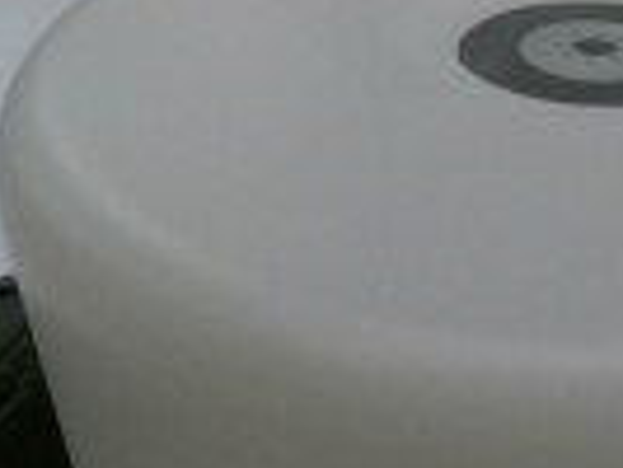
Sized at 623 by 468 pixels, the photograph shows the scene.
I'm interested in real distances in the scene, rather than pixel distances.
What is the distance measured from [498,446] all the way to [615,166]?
1.9 centimetres

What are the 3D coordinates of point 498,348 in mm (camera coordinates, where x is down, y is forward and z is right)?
(5, 47, 9)

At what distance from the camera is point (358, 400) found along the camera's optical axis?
0.048 m

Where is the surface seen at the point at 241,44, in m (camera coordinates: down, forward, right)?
(-0.013, 0.071, -0.004)

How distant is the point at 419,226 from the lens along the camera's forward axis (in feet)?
0.177

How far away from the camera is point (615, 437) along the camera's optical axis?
4.5 cm

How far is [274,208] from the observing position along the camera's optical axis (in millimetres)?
56

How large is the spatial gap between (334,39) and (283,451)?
3.1 cm

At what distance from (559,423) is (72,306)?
2.9 centimetres

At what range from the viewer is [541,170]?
5.7cm

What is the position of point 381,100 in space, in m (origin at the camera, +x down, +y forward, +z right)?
(-0.008, 0.064, 0.005)

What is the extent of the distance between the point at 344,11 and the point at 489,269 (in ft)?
0.096

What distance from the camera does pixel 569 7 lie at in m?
0.072

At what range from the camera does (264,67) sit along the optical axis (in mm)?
68

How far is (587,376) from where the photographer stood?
45mm

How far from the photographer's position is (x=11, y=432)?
7.8 centimetres

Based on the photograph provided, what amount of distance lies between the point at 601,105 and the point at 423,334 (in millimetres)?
22
